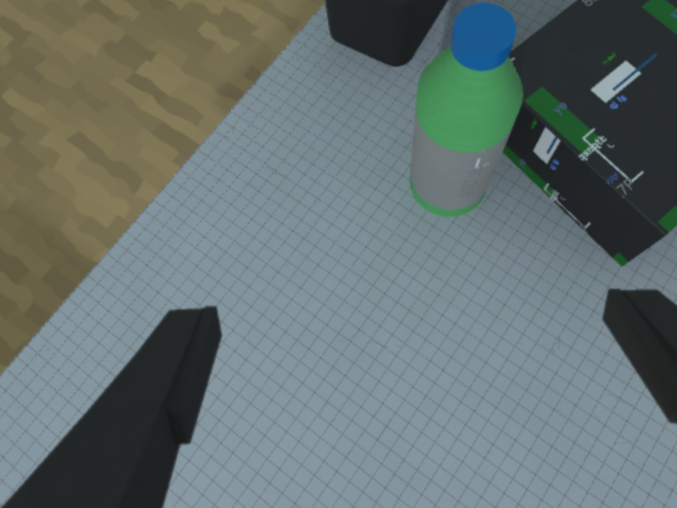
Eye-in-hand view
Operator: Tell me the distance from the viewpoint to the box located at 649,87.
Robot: Roughly 14.7 in.
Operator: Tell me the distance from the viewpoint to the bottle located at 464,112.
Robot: Roughly 12.0 in.
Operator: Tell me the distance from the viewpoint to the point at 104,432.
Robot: Roughly 3.2 in.
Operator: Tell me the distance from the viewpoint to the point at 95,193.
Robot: Roughly 57.7 in.
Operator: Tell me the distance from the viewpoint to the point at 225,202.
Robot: Roughly 17.8 in.
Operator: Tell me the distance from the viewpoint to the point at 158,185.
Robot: Roughly 57.4 in.
